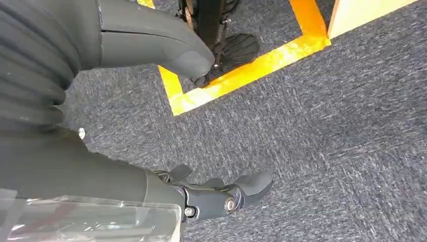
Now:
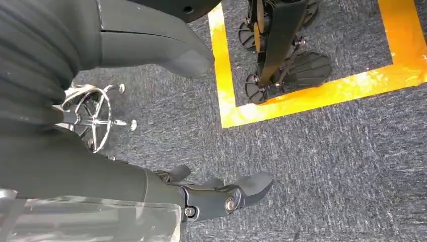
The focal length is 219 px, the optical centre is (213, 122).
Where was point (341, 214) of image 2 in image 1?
[288, 165]
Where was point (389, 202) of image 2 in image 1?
[319, 145]
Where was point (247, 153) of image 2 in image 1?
[201, 134]
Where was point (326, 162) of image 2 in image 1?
[268, 125]
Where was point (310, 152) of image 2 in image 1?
[255, 120]
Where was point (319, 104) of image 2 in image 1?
[254, 77]
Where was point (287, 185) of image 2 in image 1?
[241, 153]
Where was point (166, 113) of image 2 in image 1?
[116, 113]
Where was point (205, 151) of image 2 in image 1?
[161, 142]
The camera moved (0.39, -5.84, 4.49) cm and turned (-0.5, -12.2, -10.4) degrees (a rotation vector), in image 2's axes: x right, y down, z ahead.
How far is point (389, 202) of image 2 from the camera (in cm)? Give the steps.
Same point in image 1: (319, 145)
Lens distortion: small
Without the rotation = (319, 145) rotated by (0.5, 12.2, 10.4) degrees = (377, 172)
Parallax in y = 172 - 202 = -30 px
Pixels from centre = 172 - 122 = 50 px
Depth = (focal length × move down - pixels from centre × move ahead) / parallax = (219 × (-5.84) - 50 × 4.49) / (-30) = (-1278.96 - 224.5) / (-30) = -1503.46 / (-30) = 50.1 cm
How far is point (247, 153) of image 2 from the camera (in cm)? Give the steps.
Same point in image 1: (201, 134)
Lens distortion: small
Without the rotation = (201, 134) rotated by (0.5, 12.2, 10.4) degrees = (246, 134)
Parallax in y = 134 - 153 = -19 px
Pixels from centre = 134 - 122 = 12 px
Depth = (focal length × move down - pixels from centre × move ahead) / parallax = (219 × (-5.84) - 12 × 4.49) / (-19) = (-1278.96 - 53.88) / (-19) = -1332.84 / (-19) = 70.1 cm
